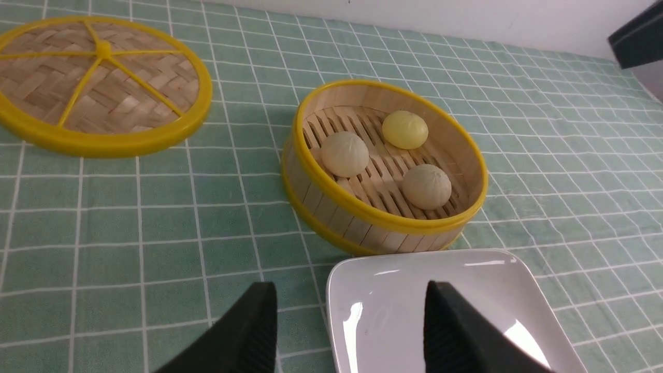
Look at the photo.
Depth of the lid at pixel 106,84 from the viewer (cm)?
47.7 cm
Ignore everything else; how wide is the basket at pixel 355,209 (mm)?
198 mm
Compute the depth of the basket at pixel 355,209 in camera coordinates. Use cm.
43.1 cm
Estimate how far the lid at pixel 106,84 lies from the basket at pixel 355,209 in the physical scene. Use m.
0.283 m
